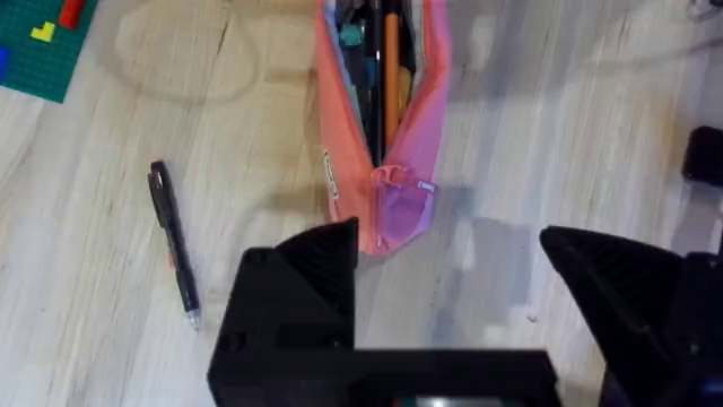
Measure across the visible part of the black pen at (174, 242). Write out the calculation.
Actual size: about 14.3 cm
Opposite edges: (154, 162), (196, 329)
Apparent size = sqrt((196 - 154)^2 + (329 - 162)^2) = 172 px
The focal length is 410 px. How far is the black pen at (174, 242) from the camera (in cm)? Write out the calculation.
Depth = focal length * actual size / apparent size = 410 * 14.3 / 172 = 34.1 cm
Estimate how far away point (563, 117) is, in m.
0.350
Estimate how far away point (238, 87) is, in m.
0.356
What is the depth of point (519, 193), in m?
0.346
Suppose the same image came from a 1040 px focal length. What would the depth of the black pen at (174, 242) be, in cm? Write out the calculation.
Depth = focal length * actual size / apparent size = 1040 * 14.3 / 172 = 86.5 cm
